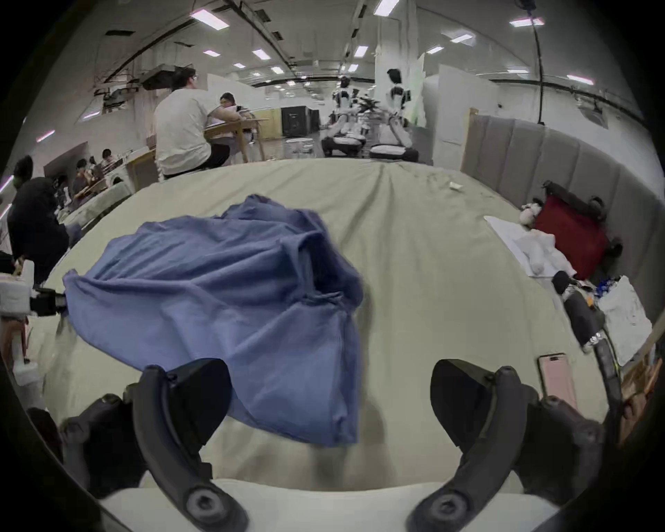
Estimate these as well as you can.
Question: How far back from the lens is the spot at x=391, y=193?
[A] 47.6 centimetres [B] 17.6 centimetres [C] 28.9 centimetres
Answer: A

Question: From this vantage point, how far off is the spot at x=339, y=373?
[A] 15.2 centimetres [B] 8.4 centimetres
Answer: A

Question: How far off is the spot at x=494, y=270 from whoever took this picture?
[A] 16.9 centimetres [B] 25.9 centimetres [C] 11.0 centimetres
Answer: B

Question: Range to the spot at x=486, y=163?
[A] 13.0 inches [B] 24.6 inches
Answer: B

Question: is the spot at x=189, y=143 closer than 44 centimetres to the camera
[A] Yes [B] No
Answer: B

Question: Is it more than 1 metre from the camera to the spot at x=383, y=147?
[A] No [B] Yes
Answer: B

